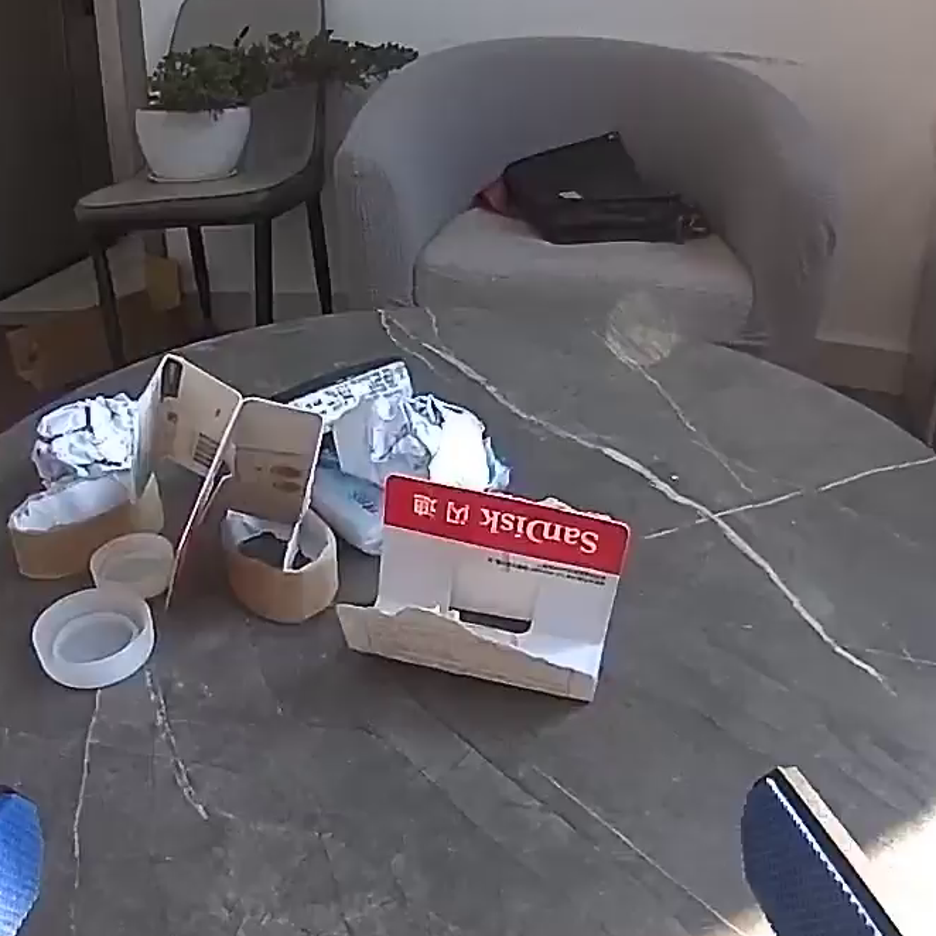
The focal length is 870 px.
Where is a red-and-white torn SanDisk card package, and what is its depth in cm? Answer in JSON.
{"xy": [496, 588], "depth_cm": 26.8}
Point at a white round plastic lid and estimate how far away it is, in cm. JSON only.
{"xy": [95, 639], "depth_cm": 27.5}
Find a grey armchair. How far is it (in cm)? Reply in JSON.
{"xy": [448, 122], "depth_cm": 132.1}
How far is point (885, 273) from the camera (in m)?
1.513
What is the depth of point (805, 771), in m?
0.215
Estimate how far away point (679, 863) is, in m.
0.195
